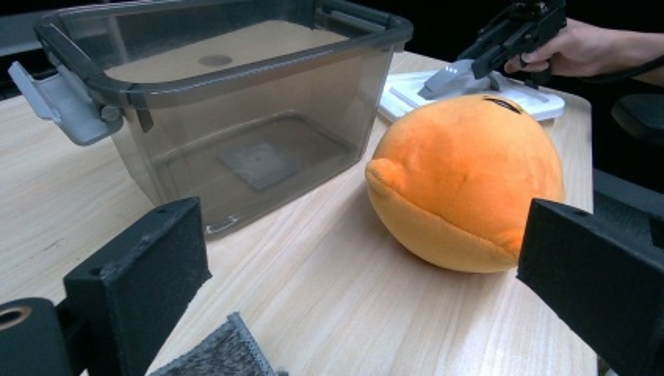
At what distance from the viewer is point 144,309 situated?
0.213ft

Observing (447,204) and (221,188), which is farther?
(221,188)

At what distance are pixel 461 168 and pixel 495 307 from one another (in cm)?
10.2

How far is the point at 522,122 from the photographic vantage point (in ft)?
0.714

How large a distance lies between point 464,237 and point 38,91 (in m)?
0.248

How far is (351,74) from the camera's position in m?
0.250

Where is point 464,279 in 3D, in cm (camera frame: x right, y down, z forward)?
(9.5, 6.5, 24.0)

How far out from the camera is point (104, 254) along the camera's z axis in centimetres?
6.2

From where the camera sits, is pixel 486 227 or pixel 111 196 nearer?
pixel 486 227

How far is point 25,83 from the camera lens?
0.187 metres

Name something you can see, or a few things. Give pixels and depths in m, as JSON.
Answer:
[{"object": "plush", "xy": [467, 184], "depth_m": 0.191}, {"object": "bin", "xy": [227, 118], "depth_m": 0.197}]

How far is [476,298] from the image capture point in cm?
22.8

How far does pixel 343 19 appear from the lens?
32.3 centimetres

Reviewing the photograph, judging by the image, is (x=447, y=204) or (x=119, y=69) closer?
(x=447, y=204)

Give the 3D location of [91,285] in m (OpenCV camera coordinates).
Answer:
(-0.039, 0.016, 0.055)

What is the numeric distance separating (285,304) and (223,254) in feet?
0.201

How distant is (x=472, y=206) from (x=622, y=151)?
133.7cm

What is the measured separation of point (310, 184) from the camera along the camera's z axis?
0.296 metres
